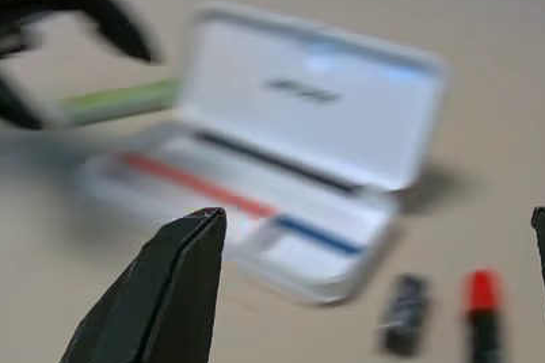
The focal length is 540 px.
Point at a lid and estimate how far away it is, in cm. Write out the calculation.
Position in the image: (338, 102)
Endpoints: (289, 162), (326, 26)
Size in the image = √((326 - 289)² + (162 - 26)²) = 141 px
Real size ≈ 9.2 cm
Depth = focal length × real size / size in the image = 540 × 9.2 / 141 = 35.2 cm
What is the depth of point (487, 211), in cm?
35.3
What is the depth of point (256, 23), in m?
0.370
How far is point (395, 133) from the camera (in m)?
0.330
